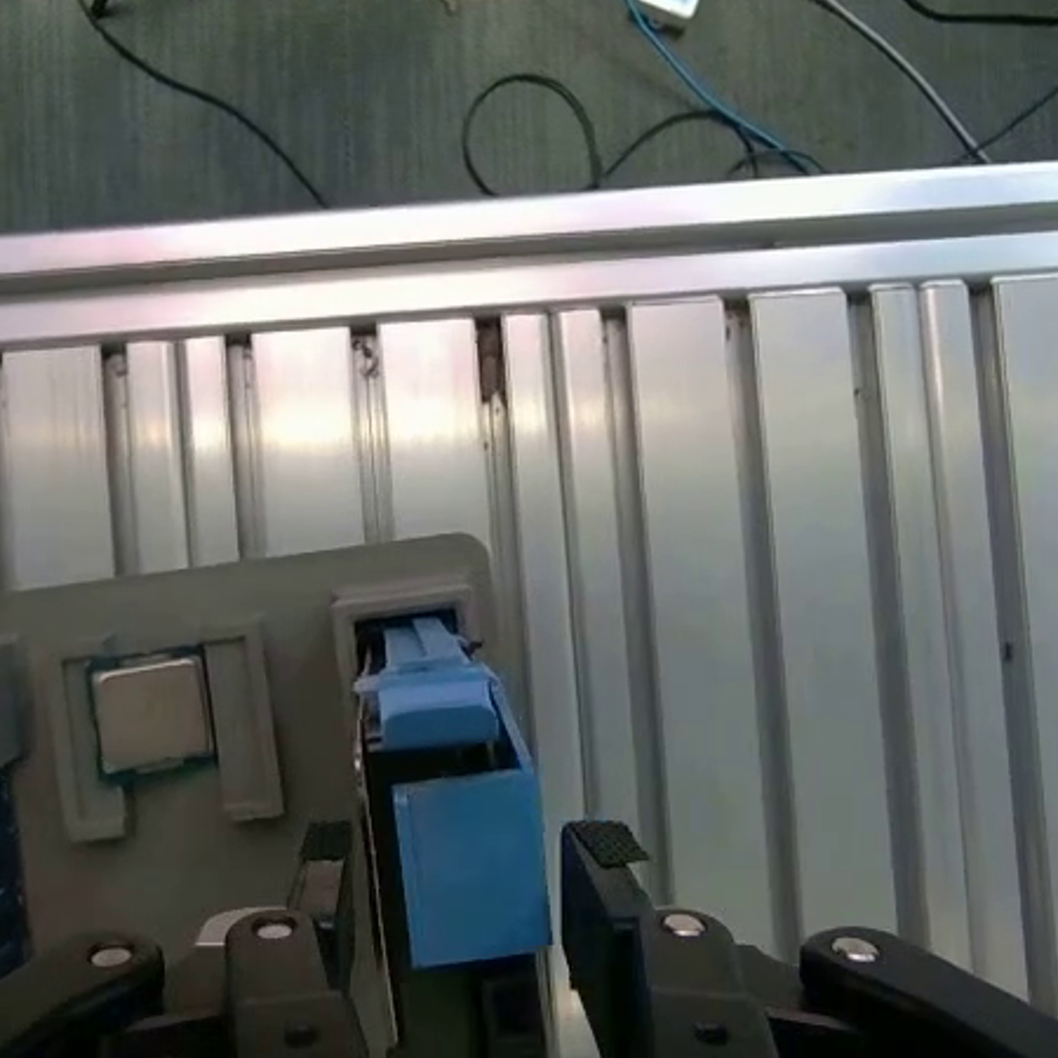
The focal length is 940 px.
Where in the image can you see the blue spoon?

Not in the image

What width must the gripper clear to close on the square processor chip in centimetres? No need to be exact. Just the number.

3

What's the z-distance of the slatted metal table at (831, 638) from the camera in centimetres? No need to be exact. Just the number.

30

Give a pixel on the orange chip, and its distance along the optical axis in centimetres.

Not in the image

